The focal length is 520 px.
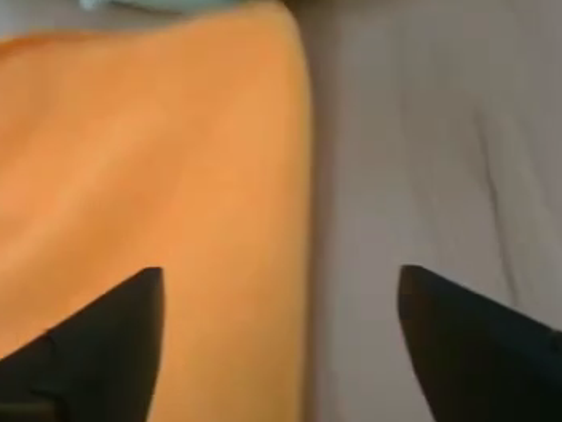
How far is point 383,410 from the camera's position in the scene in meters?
0.144

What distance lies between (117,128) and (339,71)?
0.315ft

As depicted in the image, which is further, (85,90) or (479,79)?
(85,90)

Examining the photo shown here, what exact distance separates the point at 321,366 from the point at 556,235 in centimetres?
8.1

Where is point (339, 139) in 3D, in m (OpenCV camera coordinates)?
(0.022, -0.027, 0.199)

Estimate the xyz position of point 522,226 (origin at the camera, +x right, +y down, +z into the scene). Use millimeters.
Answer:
(74, 5, 166)

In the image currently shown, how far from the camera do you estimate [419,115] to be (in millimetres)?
197

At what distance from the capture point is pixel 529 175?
6.88 inches

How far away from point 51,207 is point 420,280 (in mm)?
149

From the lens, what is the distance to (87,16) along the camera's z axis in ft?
0.936

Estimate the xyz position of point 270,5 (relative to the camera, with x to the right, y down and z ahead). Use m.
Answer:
(-0.005, -0.092, 0.230)

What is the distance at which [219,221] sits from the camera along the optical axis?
0.576 ft

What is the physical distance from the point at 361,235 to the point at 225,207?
4.7 cm

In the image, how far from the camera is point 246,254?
6.63 inches

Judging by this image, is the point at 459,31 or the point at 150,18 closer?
the point at 459,31

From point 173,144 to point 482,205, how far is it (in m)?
0.114

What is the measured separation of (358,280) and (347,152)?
0.052 m

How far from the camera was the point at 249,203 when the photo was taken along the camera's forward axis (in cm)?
17.8

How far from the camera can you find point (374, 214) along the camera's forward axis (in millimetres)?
178

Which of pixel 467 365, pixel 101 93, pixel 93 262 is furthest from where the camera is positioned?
pixel 101 93

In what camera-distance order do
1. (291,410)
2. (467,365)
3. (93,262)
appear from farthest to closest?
1. (93,262)
2. (291,410)
3. (467,365)

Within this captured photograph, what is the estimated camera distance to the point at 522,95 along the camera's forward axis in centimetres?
19.3

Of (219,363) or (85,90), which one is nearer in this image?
(219,363)
